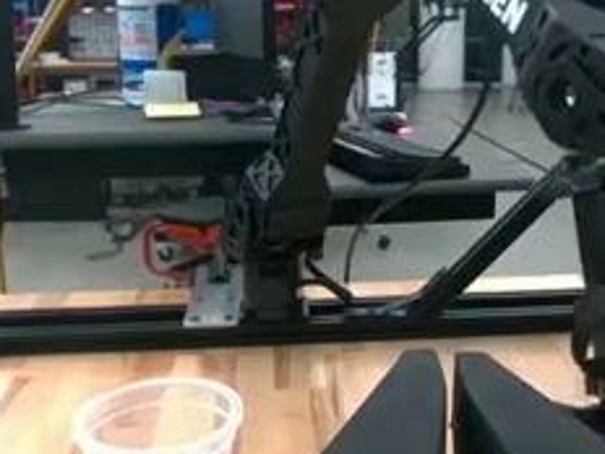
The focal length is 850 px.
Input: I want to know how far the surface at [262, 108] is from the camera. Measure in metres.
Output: 1.213
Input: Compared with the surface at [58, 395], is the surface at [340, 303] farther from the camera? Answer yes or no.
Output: Yes.
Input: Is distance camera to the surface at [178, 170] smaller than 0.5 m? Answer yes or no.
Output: No.
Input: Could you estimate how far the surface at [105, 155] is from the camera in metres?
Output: 1.098
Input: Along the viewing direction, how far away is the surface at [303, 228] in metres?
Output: 0.778
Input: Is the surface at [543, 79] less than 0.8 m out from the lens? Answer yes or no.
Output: Yes.
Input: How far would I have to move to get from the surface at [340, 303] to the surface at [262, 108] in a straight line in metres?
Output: 0.473
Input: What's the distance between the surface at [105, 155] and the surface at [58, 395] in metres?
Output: 0.477
